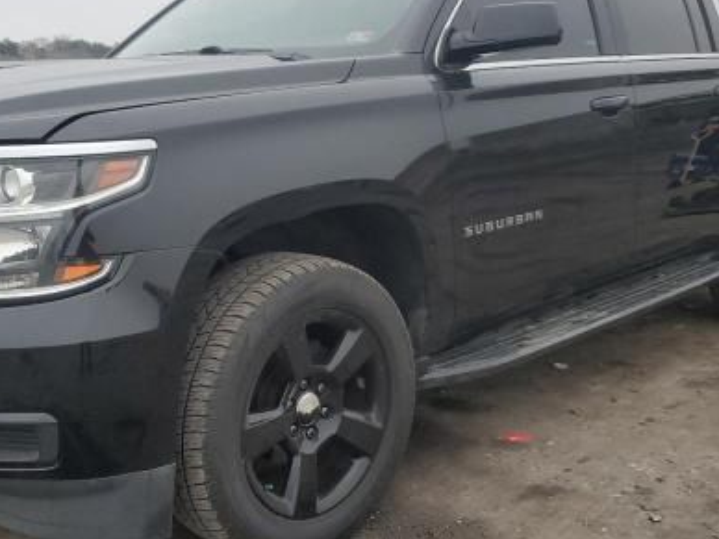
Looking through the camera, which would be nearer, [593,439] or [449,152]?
[449,152]

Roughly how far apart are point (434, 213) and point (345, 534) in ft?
3.31

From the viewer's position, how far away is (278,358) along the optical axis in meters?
2.65

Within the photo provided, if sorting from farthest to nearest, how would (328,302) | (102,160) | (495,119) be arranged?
(495,119)
(328,302)
(102,160)

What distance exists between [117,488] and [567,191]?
2.03 metres

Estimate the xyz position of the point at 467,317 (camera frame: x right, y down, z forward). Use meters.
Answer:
(0.36, 0.16, 3.31)

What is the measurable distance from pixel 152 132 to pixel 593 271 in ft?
7.04

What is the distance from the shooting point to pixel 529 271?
351 centimetres

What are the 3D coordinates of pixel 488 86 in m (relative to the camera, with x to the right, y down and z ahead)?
(0.43, -0.62, 3.29)

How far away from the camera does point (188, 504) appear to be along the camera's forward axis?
8.25 feet

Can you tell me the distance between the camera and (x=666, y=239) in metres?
4.35

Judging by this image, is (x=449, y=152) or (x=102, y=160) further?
(x=449, y=152)

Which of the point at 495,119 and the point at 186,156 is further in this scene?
the point at 495,119

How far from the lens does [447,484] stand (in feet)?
10.9

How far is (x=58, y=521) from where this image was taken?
2356 millimetres

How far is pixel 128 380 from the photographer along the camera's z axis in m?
2.28

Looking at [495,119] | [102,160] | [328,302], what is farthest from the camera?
[495,119]

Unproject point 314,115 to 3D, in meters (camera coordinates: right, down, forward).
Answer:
(-0.13, -0.43, 2.72)

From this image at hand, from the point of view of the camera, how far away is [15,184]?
223 centimetres

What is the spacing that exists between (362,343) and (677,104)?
7.03ft

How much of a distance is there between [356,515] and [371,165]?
40.7 inches

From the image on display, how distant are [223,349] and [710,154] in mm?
2931

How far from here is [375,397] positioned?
2918mm
